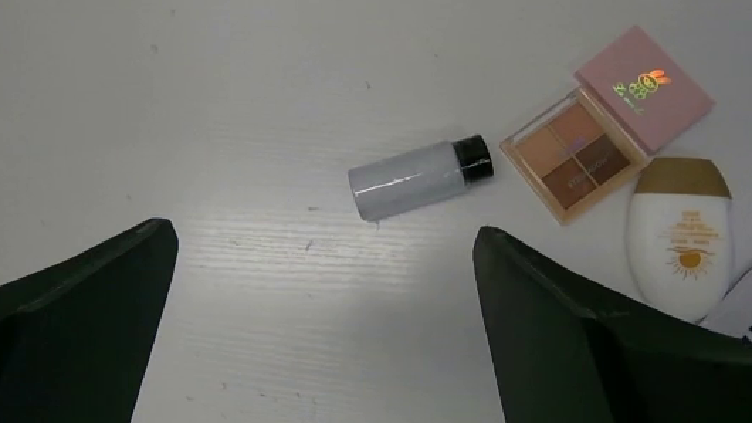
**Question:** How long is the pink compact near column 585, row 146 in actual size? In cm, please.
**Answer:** 12.6

